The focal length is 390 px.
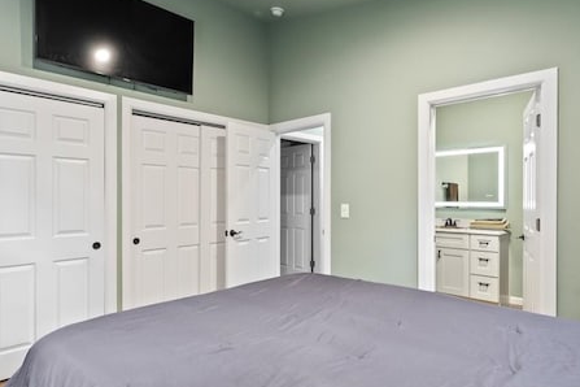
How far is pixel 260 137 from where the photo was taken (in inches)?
156

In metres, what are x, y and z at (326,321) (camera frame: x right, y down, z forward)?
(0.14, 0.48, 1.46)

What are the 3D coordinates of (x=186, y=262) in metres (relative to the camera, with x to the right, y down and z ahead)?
(-0.90, 0.60, 3.45)

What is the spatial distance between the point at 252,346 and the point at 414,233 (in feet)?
7.46

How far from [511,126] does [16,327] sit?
5.03 m

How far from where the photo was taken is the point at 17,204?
8.49ft

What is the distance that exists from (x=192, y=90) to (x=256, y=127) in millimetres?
721

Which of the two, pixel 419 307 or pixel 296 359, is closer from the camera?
pixel 296 359

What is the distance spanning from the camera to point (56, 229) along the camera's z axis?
275 cm

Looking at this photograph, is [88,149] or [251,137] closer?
[88,149]

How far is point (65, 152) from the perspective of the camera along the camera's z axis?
2.78m

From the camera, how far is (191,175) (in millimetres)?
3517

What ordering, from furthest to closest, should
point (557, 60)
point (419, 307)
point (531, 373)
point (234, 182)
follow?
point (234, 182), point (557, 60), point (419, 307), point (531, 373)

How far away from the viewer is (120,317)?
4.95 ft

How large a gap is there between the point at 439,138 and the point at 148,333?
467cm

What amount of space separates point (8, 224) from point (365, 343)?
2440mm

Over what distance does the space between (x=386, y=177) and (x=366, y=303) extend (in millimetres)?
1805

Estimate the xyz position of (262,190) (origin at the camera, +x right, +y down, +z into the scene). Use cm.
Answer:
(-27, -3, 398)

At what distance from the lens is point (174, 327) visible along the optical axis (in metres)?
1.37

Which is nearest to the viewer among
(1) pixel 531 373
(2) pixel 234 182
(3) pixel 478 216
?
(1) pixel 531 373

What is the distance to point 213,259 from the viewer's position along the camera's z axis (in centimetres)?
366

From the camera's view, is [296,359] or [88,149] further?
[88,149]

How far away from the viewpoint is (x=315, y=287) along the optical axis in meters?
2.00
